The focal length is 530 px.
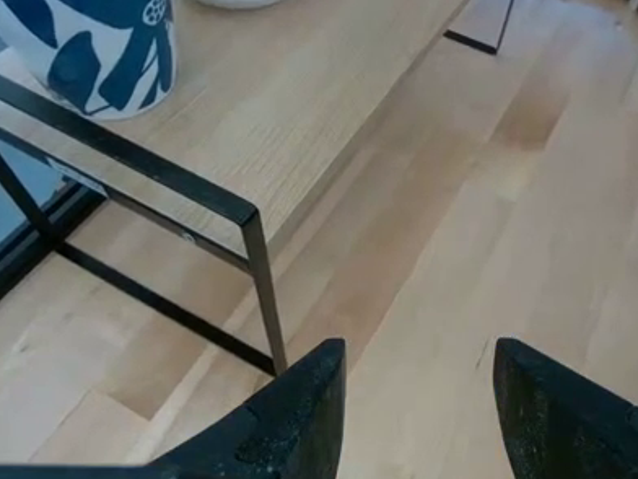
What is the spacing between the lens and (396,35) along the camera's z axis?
0.326 m

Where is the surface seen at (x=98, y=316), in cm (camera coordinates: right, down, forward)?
(-15.5, 5.5, 38.7)

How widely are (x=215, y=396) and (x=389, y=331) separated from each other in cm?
12.7

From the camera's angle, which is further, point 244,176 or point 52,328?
point 52,328

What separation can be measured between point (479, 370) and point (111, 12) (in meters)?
0.300

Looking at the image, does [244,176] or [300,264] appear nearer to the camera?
[244,176]

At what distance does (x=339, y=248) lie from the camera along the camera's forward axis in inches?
16.38

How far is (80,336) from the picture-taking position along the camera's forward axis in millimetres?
378

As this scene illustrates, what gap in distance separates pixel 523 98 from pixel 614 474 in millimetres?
514

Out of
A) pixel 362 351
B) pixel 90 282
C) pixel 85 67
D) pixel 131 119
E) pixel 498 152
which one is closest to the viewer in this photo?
pixel 85 67

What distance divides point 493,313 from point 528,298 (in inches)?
1.24

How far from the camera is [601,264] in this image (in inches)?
15.93

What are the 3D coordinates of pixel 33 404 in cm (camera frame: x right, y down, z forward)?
(-18.4, 10.7, 35.2)

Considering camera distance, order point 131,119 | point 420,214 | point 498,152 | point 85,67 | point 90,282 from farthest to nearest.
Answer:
point 498,152 > point 420,214 > point 90,282 > point 131,119 > point 85,67

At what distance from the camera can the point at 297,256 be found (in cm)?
41.3

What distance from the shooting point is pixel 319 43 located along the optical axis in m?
0.321

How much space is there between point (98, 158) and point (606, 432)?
0.819 feet

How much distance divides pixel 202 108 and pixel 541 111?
0.355 m

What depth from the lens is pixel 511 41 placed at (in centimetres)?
56.3

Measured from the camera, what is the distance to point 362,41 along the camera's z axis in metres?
0.323

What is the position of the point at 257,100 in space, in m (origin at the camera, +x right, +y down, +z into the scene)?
(-0.032, -0.075, 0.293)

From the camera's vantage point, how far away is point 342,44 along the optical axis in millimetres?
320

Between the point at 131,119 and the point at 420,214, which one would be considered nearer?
the point at 131,119
